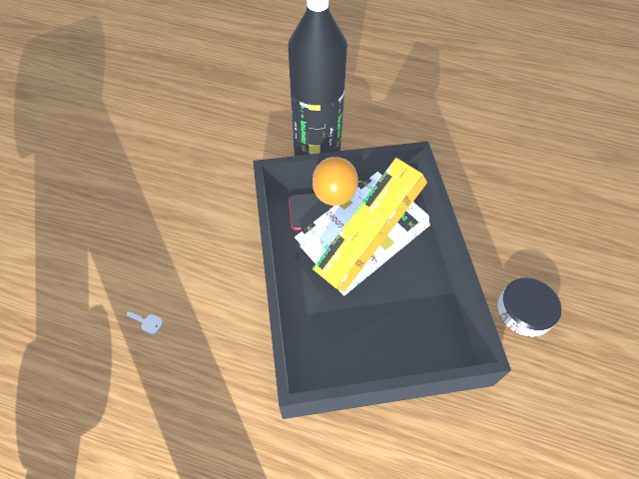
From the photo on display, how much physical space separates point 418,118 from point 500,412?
56.5cm

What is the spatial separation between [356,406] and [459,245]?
0.275m

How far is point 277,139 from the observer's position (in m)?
0.934

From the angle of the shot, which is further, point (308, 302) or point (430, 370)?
point (308, 302)

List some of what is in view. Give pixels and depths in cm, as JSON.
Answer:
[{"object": "bottle", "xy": [317, 81], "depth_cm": 72.4}, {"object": "box", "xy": [370, 225], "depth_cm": 68.0}]

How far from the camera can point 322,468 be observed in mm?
633

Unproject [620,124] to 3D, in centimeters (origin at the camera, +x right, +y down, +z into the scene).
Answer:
(59.3, -22.7, 96.1)

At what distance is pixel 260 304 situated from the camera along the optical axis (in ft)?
2.471

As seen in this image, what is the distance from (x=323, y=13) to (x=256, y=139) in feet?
1.050

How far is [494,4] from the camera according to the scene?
1167mm

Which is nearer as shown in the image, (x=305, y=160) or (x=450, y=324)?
(x=450, y=324)

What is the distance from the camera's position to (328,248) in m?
0.696

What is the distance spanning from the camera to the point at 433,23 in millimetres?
1127

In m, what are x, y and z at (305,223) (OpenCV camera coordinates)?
(-0.024, -0.028, 0.820)

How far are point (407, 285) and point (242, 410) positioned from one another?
31.0cm

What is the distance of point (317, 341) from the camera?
0.719 m

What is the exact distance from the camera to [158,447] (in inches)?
25.38
